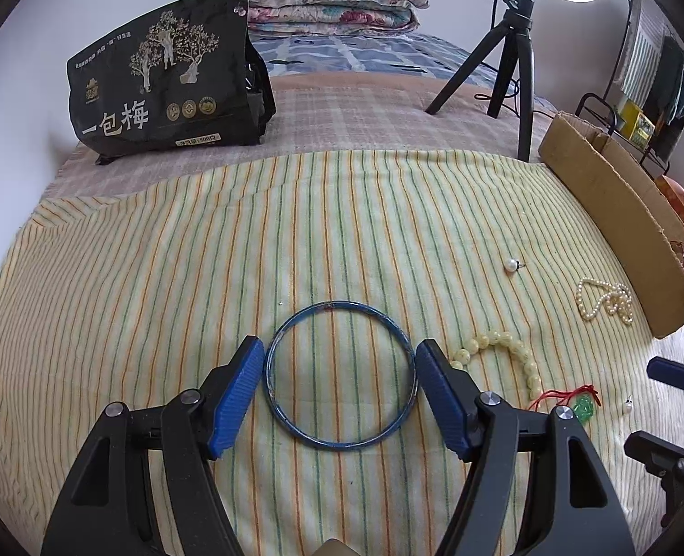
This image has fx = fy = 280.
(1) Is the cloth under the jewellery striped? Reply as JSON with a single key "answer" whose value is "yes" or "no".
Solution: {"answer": "yes"}
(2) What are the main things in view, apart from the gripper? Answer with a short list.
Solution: Blue ring, beaded bracelet, string of pearly beads, pearl-like studs, black bag, open box, tripod, striped cloth
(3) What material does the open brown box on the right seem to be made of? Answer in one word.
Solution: Cardboard
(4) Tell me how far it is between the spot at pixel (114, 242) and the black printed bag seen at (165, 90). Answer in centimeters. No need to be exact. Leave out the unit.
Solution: 14
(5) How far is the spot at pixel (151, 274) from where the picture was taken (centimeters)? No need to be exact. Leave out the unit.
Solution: 14
